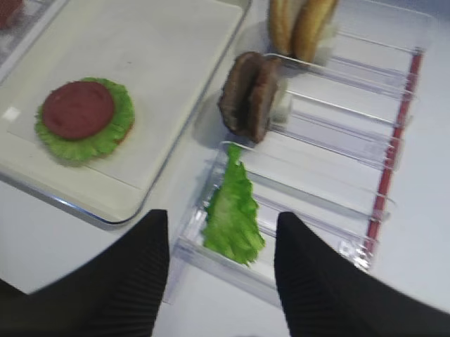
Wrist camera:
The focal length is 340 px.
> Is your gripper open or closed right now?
It's open.
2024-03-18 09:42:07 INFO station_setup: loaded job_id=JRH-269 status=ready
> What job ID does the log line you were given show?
JRH-269
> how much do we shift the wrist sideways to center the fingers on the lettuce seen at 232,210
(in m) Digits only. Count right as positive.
0.006
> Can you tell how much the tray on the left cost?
No, I can't tell its price from the photo.
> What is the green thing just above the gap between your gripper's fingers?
A piece of lettuce.
